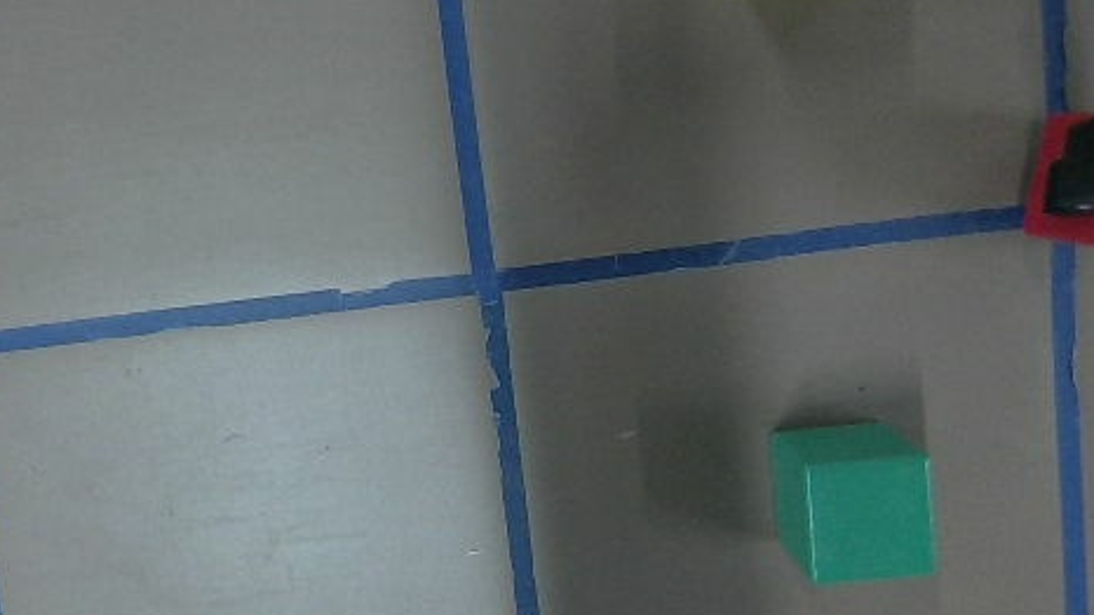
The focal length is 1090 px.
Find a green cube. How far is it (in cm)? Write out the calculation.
Location: (853, 487)
Edges: (847, 424), (860, 581)
Span in the image = √((860 − 847)² + (581 − 424)²) = 158 px
True span ≈ 6.4 cm
Depth = focal length × true span ÷ span in the image = 1090 × 6.4 ÷ 158 = 44.2 cm
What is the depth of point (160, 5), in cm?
45.1
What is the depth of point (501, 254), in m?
0.462
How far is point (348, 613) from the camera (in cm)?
48.7
